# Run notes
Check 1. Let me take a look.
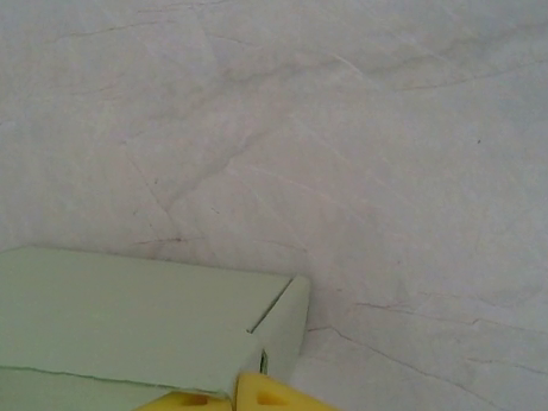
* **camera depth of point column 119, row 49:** 23.8 centimetres.
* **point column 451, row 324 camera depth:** 20.6 centimetres.
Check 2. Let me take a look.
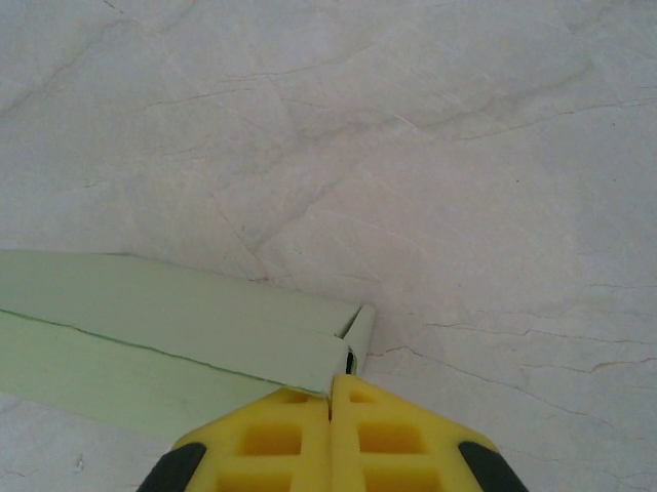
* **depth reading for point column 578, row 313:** 19.7 centimetres.
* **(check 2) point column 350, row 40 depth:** 22.4 centimetres.
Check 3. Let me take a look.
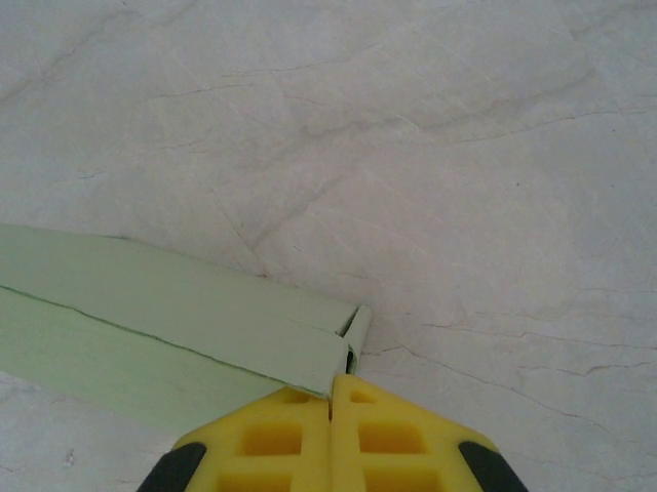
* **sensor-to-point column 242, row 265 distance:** 22.5 centimetres.
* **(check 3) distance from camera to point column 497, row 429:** 20.1 centimetres.
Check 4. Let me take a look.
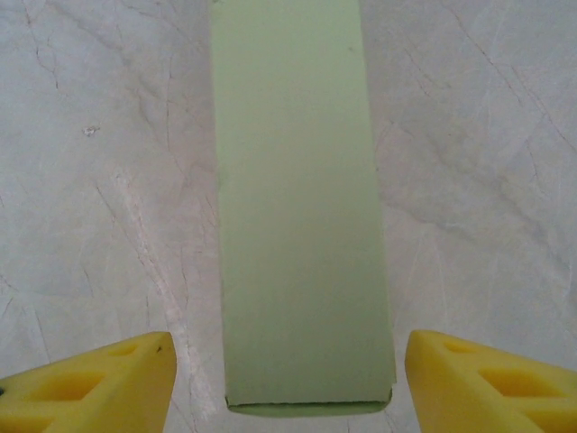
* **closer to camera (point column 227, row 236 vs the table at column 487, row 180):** Point column 227, row 236.
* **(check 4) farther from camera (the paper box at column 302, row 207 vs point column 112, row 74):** Point column 112, row 74.
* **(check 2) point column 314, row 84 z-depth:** 22.6 centimetres.
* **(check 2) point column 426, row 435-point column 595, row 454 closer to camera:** Point column 426, row 435.
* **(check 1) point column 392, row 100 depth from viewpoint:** 21.6 centimetres.
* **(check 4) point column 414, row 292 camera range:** 18.0 centimetres.
